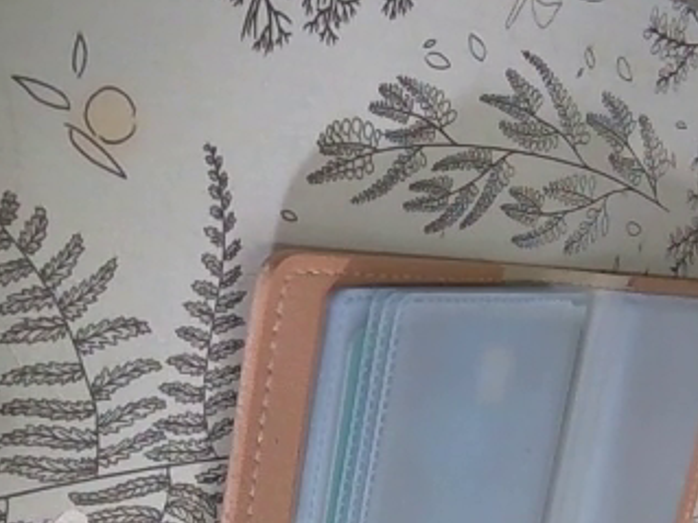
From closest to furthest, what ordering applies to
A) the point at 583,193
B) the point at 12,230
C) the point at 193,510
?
the point at 12,230, the point at 193,510, the point at 583,193

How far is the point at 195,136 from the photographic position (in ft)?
0.393

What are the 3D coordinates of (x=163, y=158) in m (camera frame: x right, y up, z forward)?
(-0.026, 0.014, 0.117)

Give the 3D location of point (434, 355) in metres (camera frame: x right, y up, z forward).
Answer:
(0.014, -0.016, 0.144)

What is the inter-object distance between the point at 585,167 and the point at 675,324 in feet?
0.156

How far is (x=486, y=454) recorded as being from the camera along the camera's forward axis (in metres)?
0.159

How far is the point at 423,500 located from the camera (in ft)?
0.489

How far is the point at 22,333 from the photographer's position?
0.107m

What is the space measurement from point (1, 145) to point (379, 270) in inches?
2.51

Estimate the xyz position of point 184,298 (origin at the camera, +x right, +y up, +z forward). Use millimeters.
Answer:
(-24, -6, 123)

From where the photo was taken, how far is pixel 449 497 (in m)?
0.154

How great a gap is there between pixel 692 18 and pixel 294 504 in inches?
5.70

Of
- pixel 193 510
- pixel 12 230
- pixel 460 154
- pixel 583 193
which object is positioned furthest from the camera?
pixel 583 193

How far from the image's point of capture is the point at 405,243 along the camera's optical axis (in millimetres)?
153

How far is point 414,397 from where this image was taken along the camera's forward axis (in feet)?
0.468

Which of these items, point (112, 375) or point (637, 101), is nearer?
point (112, 375)

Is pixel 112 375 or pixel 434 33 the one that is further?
pixel 434 33

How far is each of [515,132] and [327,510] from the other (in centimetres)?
8.0

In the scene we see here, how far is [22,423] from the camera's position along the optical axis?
10.9 centimetres

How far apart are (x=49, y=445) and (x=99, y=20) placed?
2.22 inches

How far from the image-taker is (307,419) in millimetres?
133

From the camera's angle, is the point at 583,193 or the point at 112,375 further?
the point at 583,193

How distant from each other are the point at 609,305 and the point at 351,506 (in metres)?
0.077
